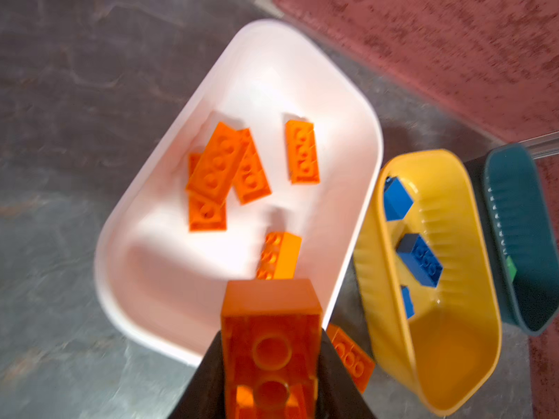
> which of the surface at column 314, row 315 and the surface at column 96, row 107 does the camera see from farther away
the surface at column 96, row 107
> How far back from the lens is the surface at column 328, row 355 in inches?
3.1 in or so.
> Where along the depth axis is the surface at column 9, row 75, counting from the camera in inches?
The depth is 6.4 in.
> How far is the surface at column 314, row 315 located from the surface at column 96, row 107 in inches?
Roughly 8.8 in.
> From the camera's viewpoint, is the surface at column 114, row 129 closer in than the surface at column 438, row 279?
yes
> Can you tell how far the surface at column 19, row 113 is from the camera in inches?
6.4 in, roughly.
